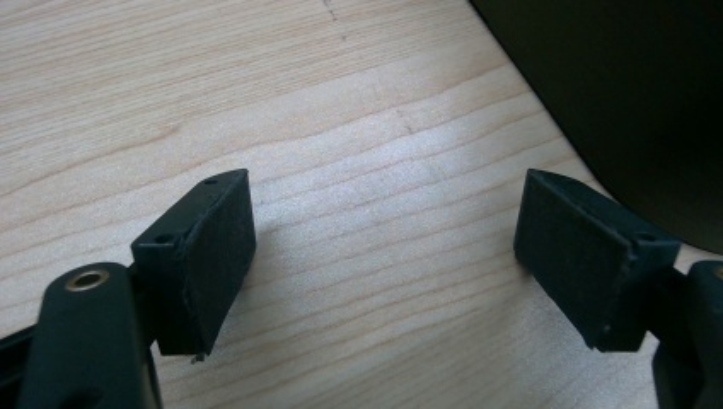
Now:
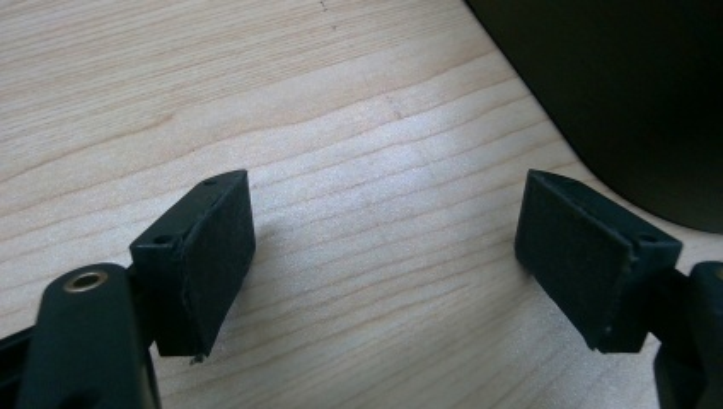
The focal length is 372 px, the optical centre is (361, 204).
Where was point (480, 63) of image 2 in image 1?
[492, 77]
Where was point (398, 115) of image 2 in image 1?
[408, 129]
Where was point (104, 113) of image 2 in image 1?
[110, 124]
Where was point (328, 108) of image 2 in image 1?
[337, 121]
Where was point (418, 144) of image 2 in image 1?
[429, 160]
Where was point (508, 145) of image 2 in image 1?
[521, 162]
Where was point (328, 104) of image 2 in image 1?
[337, 118]
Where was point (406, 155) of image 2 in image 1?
[417, 172]
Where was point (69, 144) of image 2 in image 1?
[73, 155]
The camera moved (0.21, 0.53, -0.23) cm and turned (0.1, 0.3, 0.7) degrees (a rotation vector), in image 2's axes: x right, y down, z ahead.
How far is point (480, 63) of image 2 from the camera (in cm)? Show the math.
Match in image 1: (492, 77)
Lens distortion: small
With the camera's turn undone = (492, 77) rotated by (-0.1, -0.3, -0.7) degrees = (488, 76)
Disparity in y = 76 − 63 = 13 px
Pixels from centre = 76 − 204 = -128 px
Depth = (focal length × move down − pixels from centre × move ahead) ÷ disparity = (372 × 0.53 − (-128) × (-0.23)) ÷ 13 = (197.16 − 29.44) ÷ 13 = 167.72 ÷ 13 = 12.9 cm
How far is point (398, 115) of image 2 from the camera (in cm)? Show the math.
Match in image 1: (408, 129)
Lens distortion: small
With the camera's turn undone = (408, 129) rotated by (-0.1, -0.3, -0.7) degrees = (405, 129)
Disparity in y = 129 − 115 = 14 px
Pixels from centre = 129 − 204 = -75 px
Depth = (focal length × move down − pixels from centre × move ahead) ÷ disparity = (372 × 0.53 − (-75) × (-0.23)) ÷ 14 = (197.16 − 17.25) ÷ 14 = 179.91 ÷ 14 = 12.9 cm
